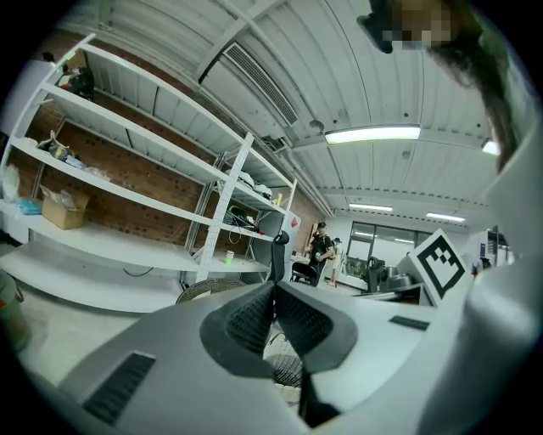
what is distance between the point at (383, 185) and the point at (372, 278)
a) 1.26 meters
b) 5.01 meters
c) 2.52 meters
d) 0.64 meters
c)
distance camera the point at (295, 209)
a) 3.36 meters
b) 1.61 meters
a)
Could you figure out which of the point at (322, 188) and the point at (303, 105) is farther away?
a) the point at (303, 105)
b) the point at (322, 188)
b)
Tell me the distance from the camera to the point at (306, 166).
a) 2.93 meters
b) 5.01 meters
a)
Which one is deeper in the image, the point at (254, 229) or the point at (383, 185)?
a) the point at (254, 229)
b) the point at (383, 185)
b)
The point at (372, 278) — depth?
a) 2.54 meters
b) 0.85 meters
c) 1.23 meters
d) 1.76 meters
c)
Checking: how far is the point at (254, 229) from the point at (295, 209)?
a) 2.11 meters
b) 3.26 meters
a)
